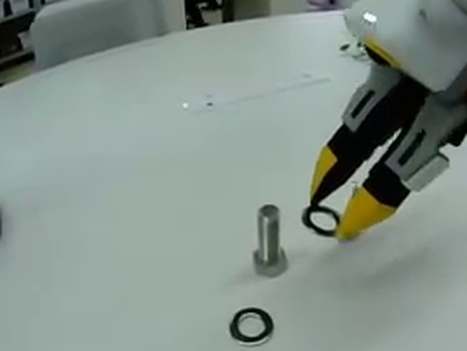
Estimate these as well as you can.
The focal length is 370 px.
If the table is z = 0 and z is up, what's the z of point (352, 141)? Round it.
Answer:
Roughly 0.13 m.
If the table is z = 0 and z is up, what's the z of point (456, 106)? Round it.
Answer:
Roughly 0.18 m.
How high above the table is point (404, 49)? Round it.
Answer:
Roughly 0.22 m.
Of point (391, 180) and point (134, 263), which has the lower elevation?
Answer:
Point (134, 263).
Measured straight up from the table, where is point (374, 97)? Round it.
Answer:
Roughly 0.16 m.
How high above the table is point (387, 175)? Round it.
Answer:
Roughly 0.13 m.
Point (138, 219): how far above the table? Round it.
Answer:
Roughly 0.00 m.
